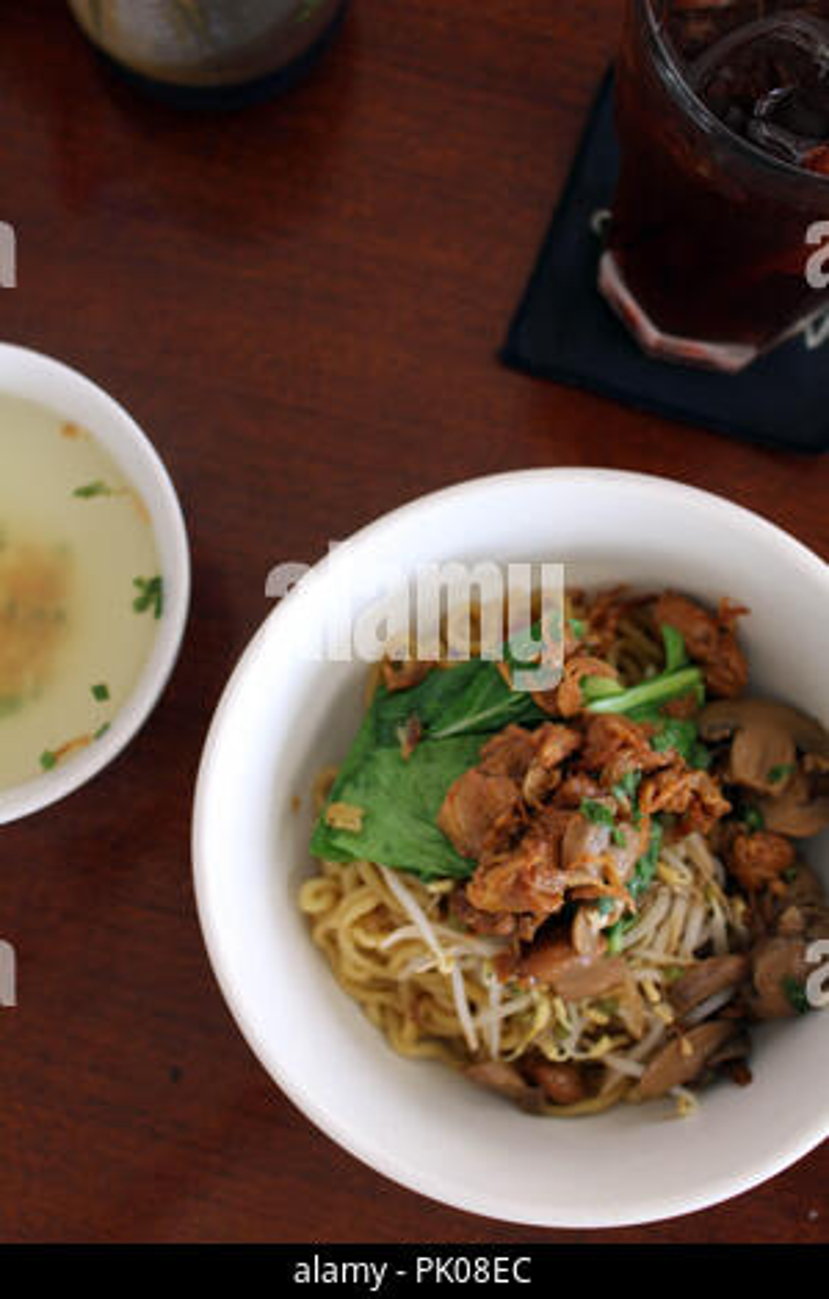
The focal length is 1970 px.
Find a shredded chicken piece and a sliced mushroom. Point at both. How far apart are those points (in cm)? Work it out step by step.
Shredded chicken piece: at (523, 871), depth ≈ 44.8 cm
Sliced mushroom: at (573, 968), depth ≈ 46.4 cm
Gap in the image plane ≈ 2.8 cm
Depth gap = 46.4 - 44.8 = 1.6 cm
Total distance = √(gap in the image plane² + depth gap²) = √(2.8² + 1.6²) = 3.2 cm
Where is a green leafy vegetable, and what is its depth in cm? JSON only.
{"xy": [421, 772], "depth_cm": 47.9}
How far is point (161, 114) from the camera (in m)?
0.561
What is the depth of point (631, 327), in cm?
53.6
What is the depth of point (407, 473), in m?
0.535
